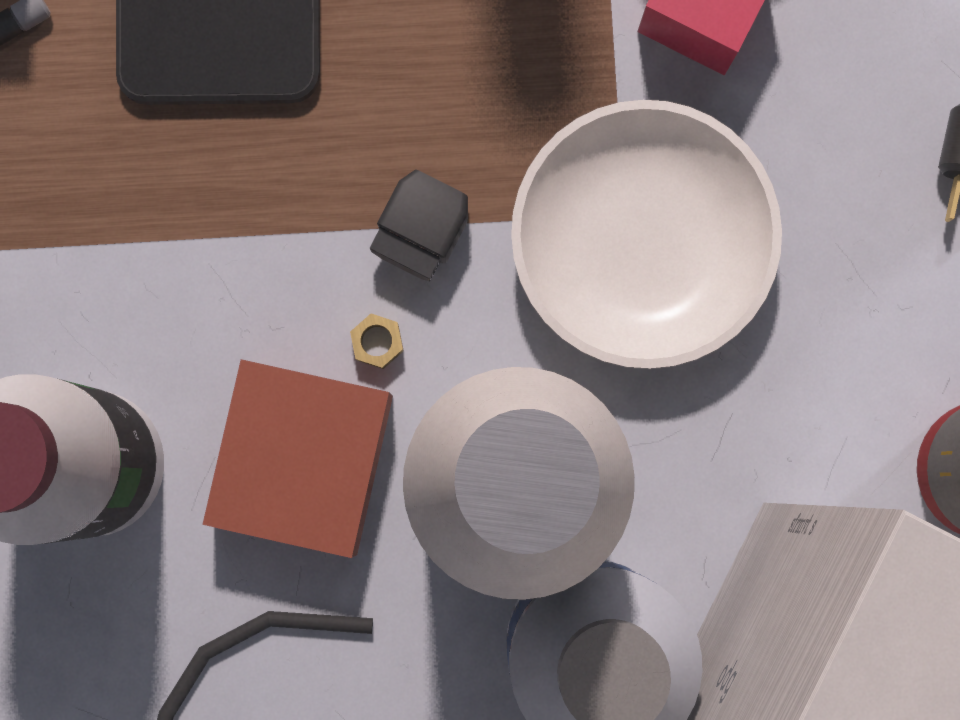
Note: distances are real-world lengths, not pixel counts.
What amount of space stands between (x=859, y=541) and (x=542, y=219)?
0.674 feet

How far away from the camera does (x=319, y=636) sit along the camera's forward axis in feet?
1.962

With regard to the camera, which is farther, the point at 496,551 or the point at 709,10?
the point at 709,10

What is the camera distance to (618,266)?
0.602 meters

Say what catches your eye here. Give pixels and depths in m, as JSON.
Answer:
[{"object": "block", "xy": [298, 459], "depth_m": 0.577}, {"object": "bowl", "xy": [646, 234], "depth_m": 0.603}]

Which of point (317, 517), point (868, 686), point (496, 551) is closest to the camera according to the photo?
point (868, 686)

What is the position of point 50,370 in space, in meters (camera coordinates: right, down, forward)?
(-0.145, 0.004, 0.605)

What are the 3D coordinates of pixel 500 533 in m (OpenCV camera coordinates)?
(0.004, 0.036, 0.370)

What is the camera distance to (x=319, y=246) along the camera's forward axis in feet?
1.993

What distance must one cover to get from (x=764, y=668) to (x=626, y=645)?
0.131ft

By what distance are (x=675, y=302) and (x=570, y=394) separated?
0.156 m

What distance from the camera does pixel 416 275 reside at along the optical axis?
59.9 centimetres

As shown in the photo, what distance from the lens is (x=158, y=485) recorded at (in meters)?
0.598

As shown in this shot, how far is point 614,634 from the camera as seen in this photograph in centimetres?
48.2

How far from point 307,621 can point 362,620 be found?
0.060 ft

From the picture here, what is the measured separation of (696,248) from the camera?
0.603m

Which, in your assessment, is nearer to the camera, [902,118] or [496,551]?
[496,551]

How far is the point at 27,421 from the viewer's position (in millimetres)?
481
